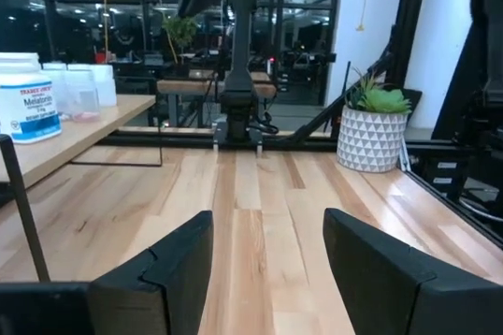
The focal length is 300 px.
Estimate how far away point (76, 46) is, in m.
3.050
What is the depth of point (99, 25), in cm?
298.8
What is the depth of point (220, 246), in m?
0.395
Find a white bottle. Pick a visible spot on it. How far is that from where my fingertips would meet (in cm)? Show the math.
Where the fingertips would meet: pixel (267, 224), depth: about 11.0 cm
White bottle: pixel (19, 87), depth: about 27.7 cm
Ahead = object depth - fingertip depth = 27.7 - 11.0 = 16.7 cm
Right of the fingertips: about -21.4 cm
Down from the fingertips: about -9.6 cm
Total distance = sqrt(ahead^2 + right^2 + down^2) = sqrt(16.7^2 + (-21.4)^2 + (-9.6)^2) = 28.8 cm
